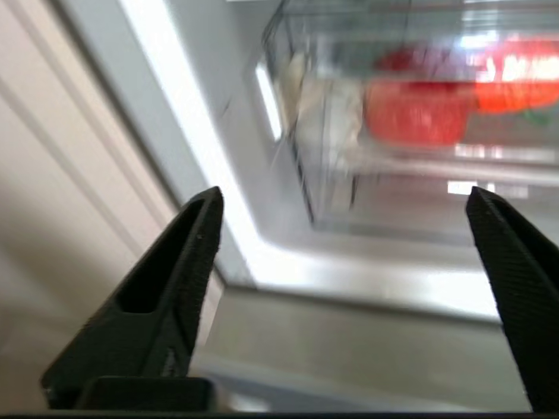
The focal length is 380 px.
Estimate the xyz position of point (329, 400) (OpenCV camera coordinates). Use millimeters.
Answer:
(32, 123, 242)

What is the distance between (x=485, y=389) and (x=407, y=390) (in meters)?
0.048

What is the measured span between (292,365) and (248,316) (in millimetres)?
50

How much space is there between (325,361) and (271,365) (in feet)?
0.122

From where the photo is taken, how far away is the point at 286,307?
0.939 feet

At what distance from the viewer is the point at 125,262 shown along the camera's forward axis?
339 millimetres

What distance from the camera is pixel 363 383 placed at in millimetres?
242

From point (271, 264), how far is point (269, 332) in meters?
0.049

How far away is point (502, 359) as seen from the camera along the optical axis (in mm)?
230

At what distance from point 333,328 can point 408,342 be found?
0.171ft

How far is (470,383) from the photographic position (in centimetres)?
22.6

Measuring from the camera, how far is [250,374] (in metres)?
0.261

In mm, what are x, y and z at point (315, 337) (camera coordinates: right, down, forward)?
(25, 90, 268)

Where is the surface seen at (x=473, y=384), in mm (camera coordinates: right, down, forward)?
(121, 109, 226)

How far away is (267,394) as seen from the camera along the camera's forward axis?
0.832 feet

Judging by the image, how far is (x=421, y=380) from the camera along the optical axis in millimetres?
235

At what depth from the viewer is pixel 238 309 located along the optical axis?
0.295 meters

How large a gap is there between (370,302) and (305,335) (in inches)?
2.06
